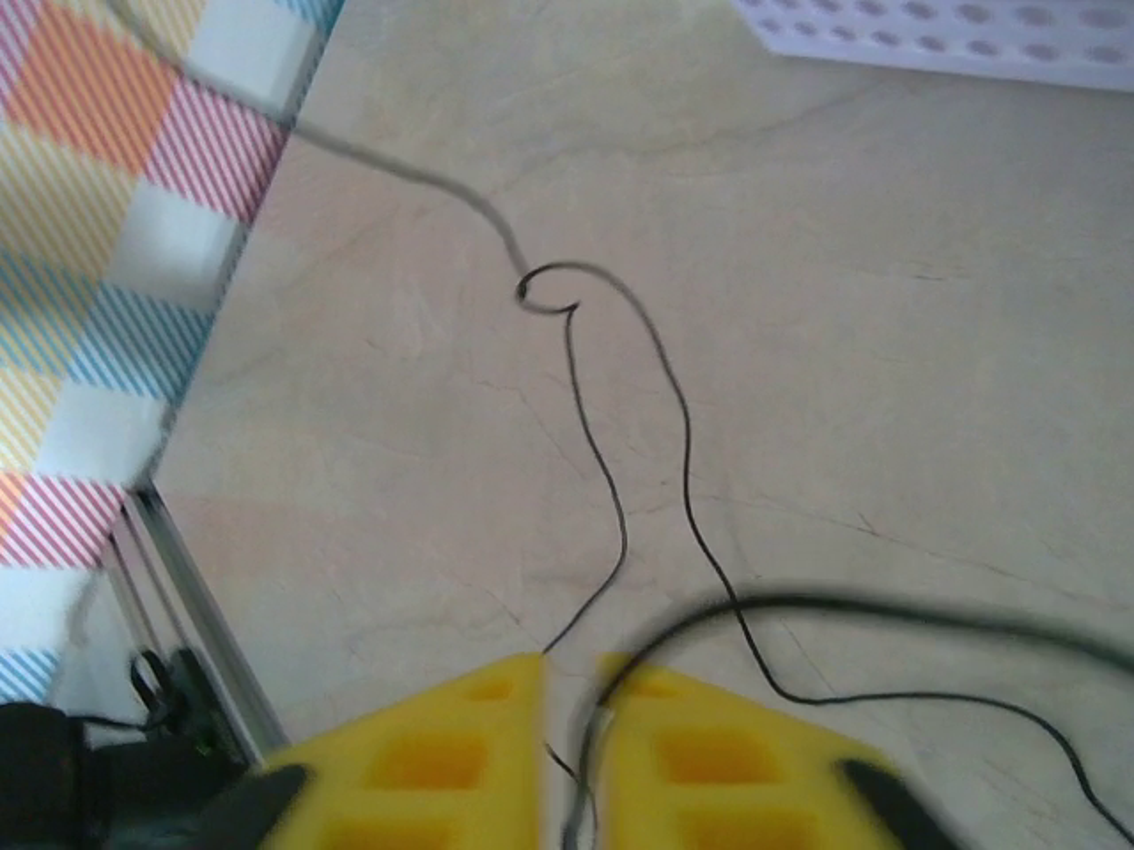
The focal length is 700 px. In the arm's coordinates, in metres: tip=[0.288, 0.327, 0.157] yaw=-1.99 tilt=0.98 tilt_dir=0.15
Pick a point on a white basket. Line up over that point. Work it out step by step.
White basket: pixel (1072, 43)
Spot straight below the gripper: (882, 670)
Offset right in the picture ≈ 0.077 m
Offset up in the picture ≈ 0.150 m
Picture right, in the arm's axes = (cos(yaw), sin(yaw)) = (cos(-1.99), sin(-1.99)) = (-0.407, -0.913)
Picture up, in the arm's axes = (-sin(yaw), cos(yaw)) = (0.913, -0.407)
Move = offset right × picture right + offset up × picture up = 0.077 × (-0.407, -0.913) + 0.150 × (0.913, -0.407) = (0.106, -0.131) m
Target = tip + move = (0.288, 0.327) + (0.106, -0.131) = (0.394, 0.196) m
Length of the move = √(0.106² + (-0.131)²) = 0.169 m
Already lined up (within 0.02 m)? 0.169 ≥ 0.02, so no
